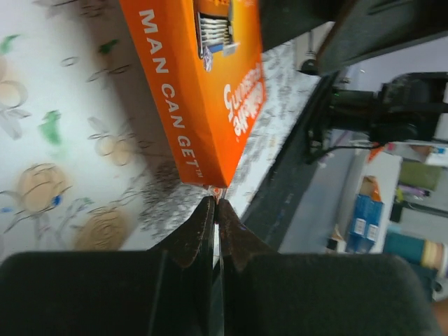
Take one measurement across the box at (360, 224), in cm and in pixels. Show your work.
Real size ≈ 7.4 cm
Endpoints: (351, 222), (378, 229)
Size in the image = √((378 − 351)² + (229 − 222)²) = 28 px
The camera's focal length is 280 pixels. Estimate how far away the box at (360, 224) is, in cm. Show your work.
Depth = focal length × real size ÷ size in the image = 280 × 7.4 ÷ 28 = 74.0 cm
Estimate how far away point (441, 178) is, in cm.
251.4
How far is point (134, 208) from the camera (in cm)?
14.6
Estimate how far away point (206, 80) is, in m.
0.105
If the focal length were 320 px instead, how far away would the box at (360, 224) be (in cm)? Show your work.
Depth = focal length × real size ÷ size in the image = 320 × 7.4 ÷ 28 = 84.6 cm
